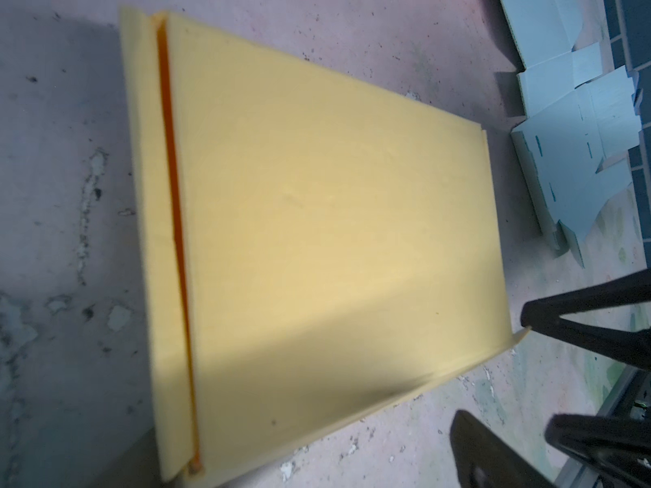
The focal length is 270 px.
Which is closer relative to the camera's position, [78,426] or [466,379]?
[78,426]

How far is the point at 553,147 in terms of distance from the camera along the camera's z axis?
0.31 m

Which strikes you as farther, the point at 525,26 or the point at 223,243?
the point at 525,26

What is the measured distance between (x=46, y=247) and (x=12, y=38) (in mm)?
62

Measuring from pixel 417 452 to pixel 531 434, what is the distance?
14.3cm

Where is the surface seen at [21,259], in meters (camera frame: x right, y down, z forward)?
(-0.092, 0.004, 0.079)

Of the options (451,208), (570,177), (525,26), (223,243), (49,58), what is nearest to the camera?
(223,243)

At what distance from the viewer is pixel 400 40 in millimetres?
192

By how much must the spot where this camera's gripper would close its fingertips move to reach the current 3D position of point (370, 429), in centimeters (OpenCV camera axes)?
(2.8, 3.3, 4.8)

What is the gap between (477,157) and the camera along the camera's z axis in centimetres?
14.9

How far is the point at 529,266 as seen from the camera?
25.4 centimetres

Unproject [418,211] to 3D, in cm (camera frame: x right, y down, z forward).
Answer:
(3.9, -1.2, 11.8)

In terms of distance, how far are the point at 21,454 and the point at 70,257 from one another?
5.5 centimetres

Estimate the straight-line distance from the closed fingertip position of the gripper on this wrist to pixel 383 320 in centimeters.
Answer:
4.2

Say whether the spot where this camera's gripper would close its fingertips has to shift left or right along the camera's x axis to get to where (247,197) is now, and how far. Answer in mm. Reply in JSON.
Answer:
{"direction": "left", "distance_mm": 17}

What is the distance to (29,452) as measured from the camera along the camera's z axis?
72mm

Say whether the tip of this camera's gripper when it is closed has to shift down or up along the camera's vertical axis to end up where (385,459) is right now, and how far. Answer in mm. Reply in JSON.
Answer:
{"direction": "down", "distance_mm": 50}

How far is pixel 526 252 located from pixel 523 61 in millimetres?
166

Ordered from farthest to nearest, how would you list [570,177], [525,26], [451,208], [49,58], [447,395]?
[570,177] > [525,26] > [447,395] > [451,208] > [49,58]

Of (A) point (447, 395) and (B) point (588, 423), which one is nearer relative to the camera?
(B) point (588, 423)

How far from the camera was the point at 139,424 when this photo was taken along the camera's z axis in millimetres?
87

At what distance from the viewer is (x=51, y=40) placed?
9.2 cm

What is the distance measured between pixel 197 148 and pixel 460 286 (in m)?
0.12

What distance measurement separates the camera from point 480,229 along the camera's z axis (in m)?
0.14

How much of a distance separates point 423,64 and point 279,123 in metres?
0.16

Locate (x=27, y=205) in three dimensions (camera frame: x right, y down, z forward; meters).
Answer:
(-0.092, -0.011, 0.082)

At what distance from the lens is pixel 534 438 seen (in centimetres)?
22.6
